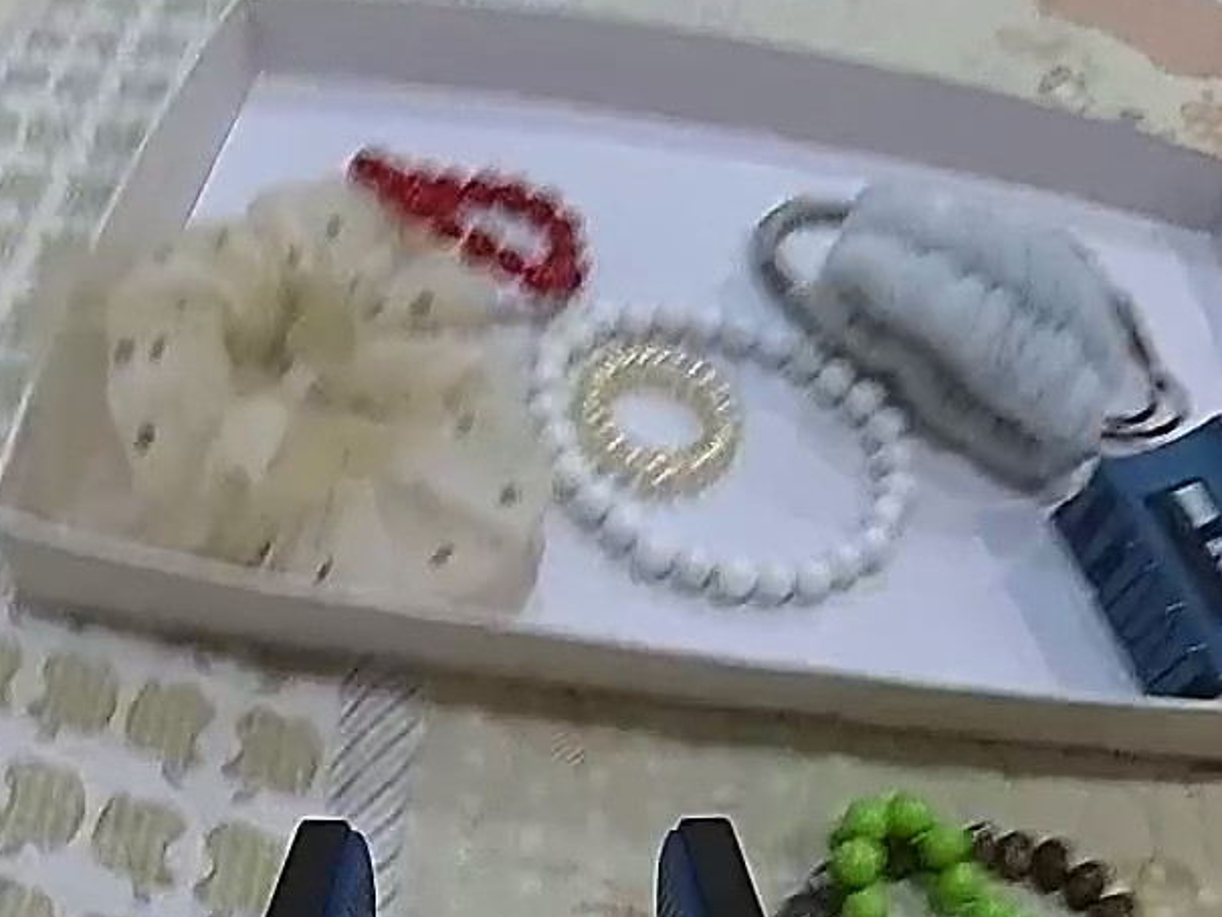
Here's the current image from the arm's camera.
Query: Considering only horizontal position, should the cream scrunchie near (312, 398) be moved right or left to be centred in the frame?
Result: Right
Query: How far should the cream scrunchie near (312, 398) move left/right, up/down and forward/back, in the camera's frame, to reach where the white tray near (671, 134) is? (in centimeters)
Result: 9.2 cm right, 9.6 cm up, 10.6 cm forward
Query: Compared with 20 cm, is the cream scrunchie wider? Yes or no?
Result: No
